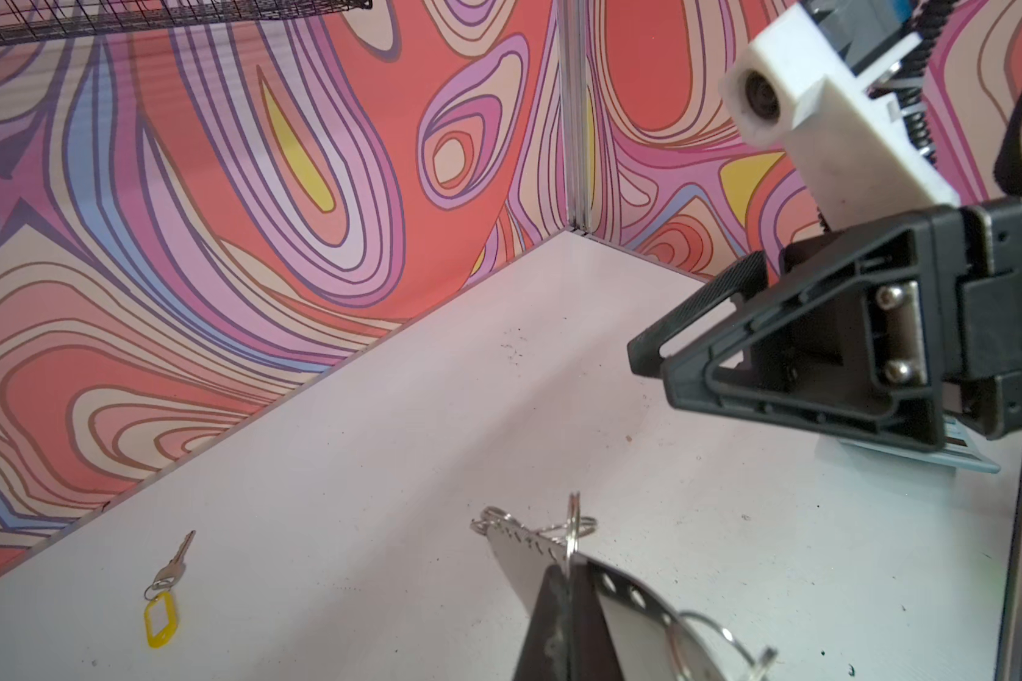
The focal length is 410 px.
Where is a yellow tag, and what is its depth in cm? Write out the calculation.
Location: (161, 618)
Edge pixels: (156, 595), (165, 644)
Apparent span = √((165 − 156)² + (644 − 595)²) = 50 px
True span ≈ 4.5 cm
Distance = focal length × true span ÷ apparent span = 410 × 4.5 ÷ 50 = 36.9 cm
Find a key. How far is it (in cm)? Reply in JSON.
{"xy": [169, 575], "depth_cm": 38.9}
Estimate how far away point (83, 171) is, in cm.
37.7
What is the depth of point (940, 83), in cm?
43.5
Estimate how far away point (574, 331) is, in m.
0.60
